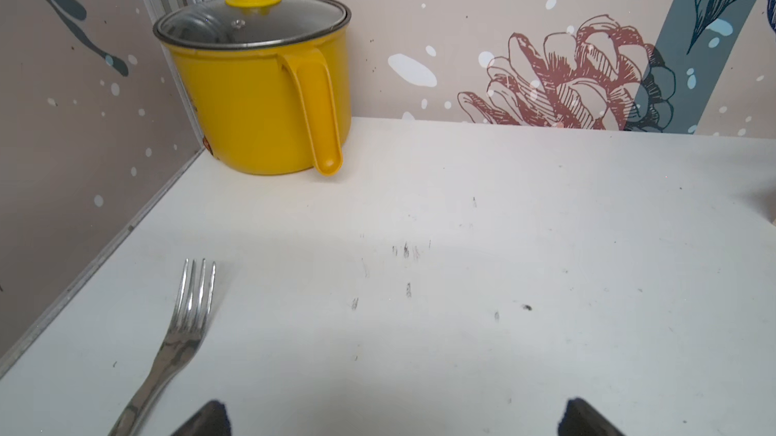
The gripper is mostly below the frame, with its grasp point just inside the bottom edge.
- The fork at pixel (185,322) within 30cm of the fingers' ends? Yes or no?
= Yes.
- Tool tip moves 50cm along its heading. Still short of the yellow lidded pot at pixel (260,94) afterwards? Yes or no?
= No.
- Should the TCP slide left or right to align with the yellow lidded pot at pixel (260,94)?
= left
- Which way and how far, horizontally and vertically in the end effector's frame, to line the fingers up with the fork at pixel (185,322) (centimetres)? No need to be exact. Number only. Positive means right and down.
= [-14, 7]
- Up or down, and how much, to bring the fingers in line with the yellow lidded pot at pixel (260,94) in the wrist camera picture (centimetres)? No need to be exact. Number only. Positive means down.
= -4
